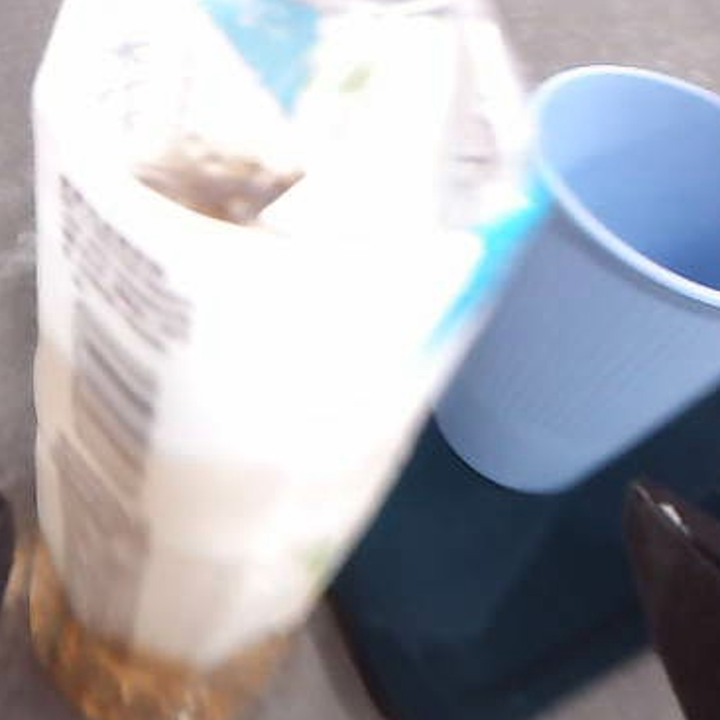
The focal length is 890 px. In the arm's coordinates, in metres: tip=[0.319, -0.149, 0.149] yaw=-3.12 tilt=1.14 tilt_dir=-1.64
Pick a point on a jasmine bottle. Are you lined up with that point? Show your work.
Jasmine bottle: pixel (250, 317)
Spot straight below the gripper: (329, 513)
Error right in the picture ~ -0.015 m
Error up in the picture ~ 0.000 m
Picture right, in the arm's axes = (cos(yaw), sin(yaw)) = (cos(-3.12), sin(-3.12)) = (-1.000, -0.022)
Picture up, in the arm's axes = (-sin(yaw), cos(yaw)) = (0.022, -1.000)
Move = error right * picture right + error up * picture up = -0.015 * (-1.000, -0.022) + 0.000 * (0.022, -1.000) = (0.015, 0.000) m
New position = tip + move = (0.319, -0.149) + (0.015, 0.000) = (0.334, -0.149) m
Distance to move = sqrt(0.015**2 + 0.000**2) = 0.015 m
Lined up (within 0.02 m)? 0.015 < 0.02, so yes
